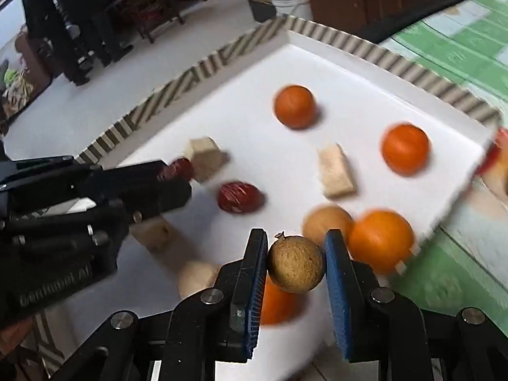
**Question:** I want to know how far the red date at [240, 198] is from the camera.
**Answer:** 7.1 inches.

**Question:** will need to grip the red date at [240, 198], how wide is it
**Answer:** 0.8 inches.

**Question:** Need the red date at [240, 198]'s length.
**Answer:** 1.2 inches.

